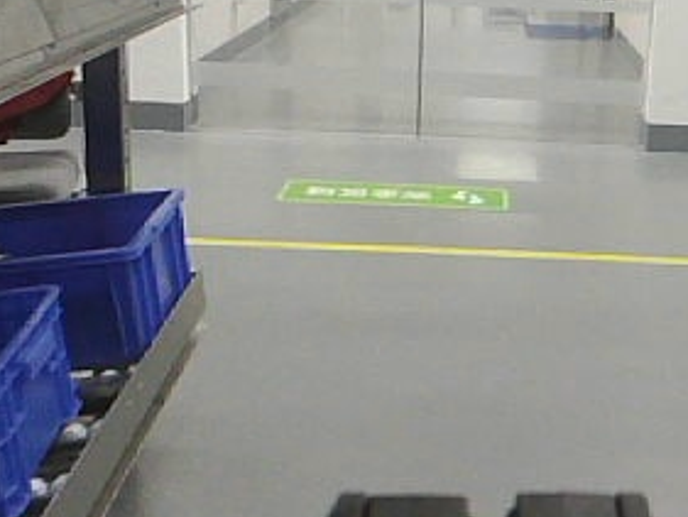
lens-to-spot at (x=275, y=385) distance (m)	2.48
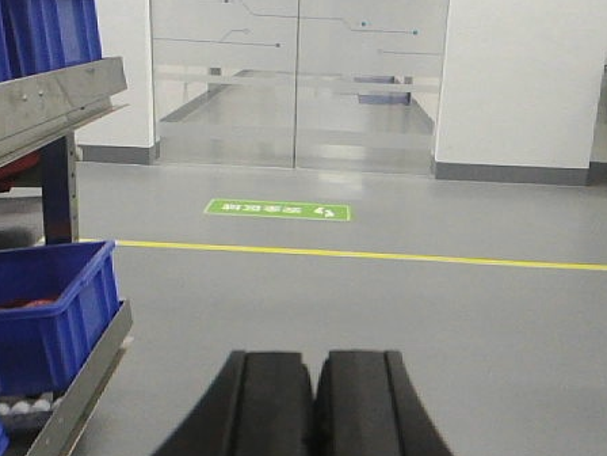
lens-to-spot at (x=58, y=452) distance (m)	1.13
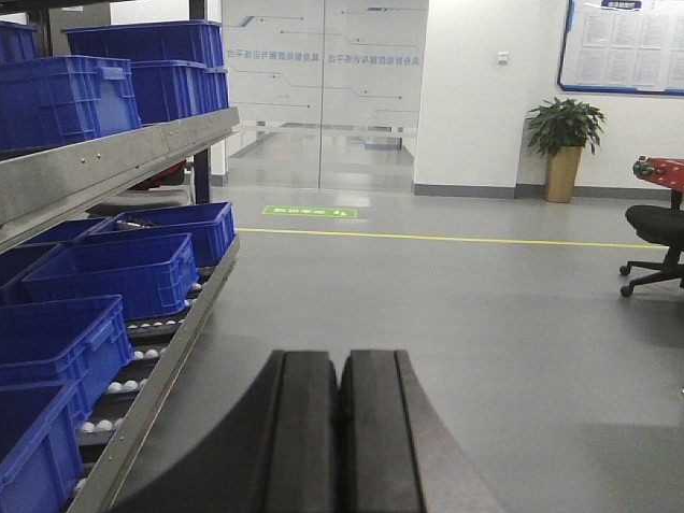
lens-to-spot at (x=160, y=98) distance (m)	1.42
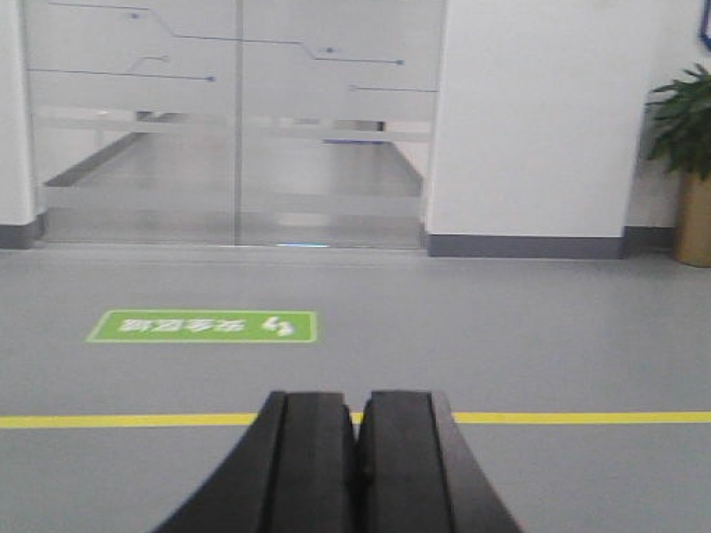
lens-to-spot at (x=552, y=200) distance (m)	3.26
